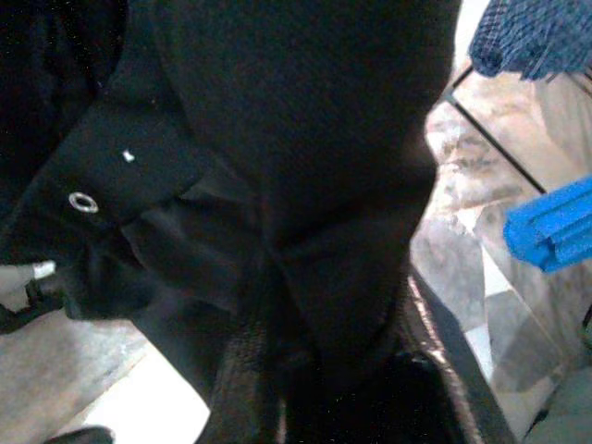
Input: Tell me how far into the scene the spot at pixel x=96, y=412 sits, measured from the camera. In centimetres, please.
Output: 61.1 centimetres
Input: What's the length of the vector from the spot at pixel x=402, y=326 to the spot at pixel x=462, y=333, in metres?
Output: 0.013 metres
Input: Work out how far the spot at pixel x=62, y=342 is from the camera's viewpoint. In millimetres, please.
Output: 639 millimetres
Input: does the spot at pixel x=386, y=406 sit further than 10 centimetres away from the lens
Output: no
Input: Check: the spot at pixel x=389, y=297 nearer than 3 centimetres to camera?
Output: no
